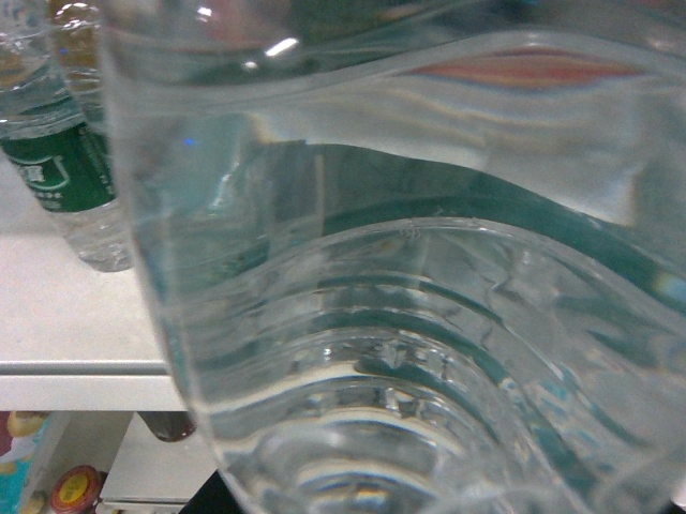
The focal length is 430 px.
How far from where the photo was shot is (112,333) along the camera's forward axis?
0.989 ft

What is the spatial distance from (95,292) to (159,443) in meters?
0.327

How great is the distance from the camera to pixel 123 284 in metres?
0.334

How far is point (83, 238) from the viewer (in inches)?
12.05

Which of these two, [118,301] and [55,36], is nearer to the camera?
[55,36]

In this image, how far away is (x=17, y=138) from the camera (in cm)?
25.1

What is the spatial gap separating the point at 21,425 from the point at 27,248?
0.822ft

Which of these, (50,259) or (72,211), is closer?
(72,211)

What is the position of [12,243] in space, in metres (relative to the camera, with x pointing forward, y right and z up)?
(0.384, -0.304, 0.025)

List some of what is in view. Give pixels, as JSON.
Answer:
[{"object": "water", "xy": [407, 321]}]

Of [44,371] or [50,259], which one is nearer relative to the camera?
[44,371]

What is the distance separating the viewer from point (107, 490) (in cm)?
55.2

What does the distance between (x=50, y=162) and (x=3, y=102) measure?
0.038 metres

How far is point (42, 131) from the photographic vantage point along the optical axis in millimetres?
252

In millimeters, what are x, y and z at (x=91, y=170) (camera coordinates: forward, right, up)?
(275, -167, 65)

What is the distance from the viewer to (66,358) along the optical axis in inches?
11.44

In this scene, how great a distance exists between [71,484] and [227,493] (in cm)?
69.4

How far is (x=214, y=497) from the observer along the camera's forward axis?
0.254ft
